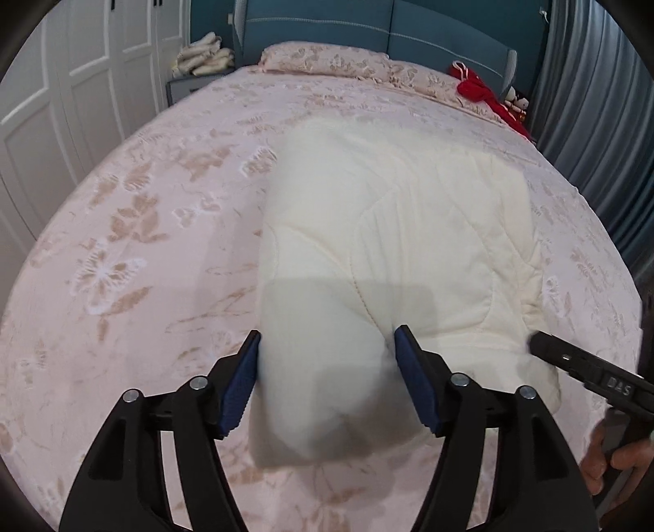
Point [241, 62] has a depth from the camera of 113.6 cm.
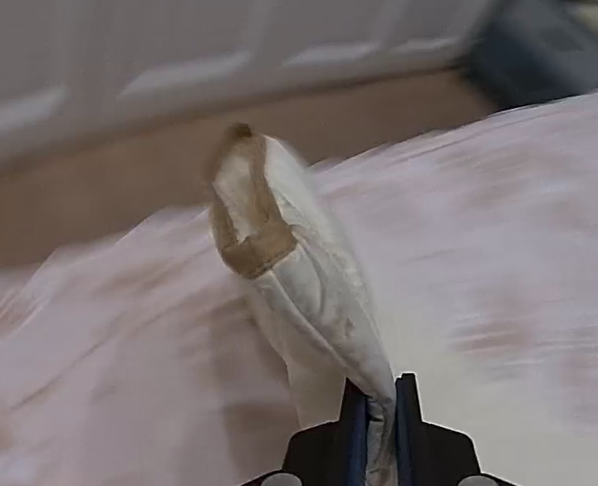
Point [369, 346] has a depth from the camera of 11.2 cm.
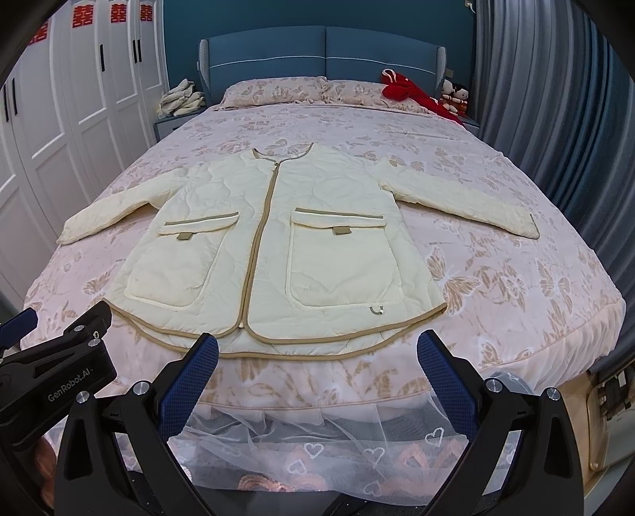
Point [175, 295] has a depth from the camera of 30.0 cm.
